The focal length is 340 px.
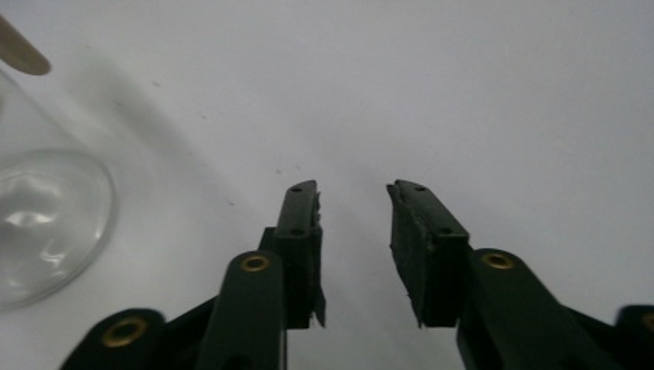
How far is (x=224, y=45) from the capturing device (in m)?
0.202

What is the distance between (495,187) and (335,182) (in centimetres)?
8.1

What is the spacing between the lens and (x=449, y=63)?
7.89 inches

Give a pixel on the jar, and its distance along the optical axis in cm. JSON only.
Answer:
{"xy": [48, 224], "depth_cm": 15.3}

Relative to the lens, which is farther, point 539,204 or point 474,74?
point 474,74

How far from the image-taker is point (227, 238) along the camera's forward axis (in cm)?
15.3

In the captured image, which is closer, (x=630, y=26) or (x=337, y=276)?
(x=337, y=276)

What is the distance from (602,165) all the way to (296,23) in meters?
0.191

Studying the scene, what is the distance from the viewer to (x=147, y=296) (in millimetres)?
142

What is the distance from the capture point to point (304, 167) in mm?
169

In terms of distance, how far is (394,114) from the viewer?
184 millimetres

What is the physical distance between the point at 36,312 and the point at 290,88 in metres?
0.156

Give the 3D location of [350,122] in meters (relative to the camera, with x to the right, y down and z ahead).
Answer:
(0.014, -0.034, 0.181)

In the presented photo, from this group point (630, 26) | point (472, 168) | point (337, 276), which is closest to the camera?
point (337, 276)

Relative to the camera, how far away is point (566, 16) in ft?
0.728

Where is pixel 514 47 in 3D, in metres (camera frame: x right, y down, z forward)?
(0.118, -0.087, 0.208)

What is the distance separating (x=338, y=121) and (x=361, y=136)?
0.015m

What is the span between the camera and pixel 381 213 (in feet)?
0.525
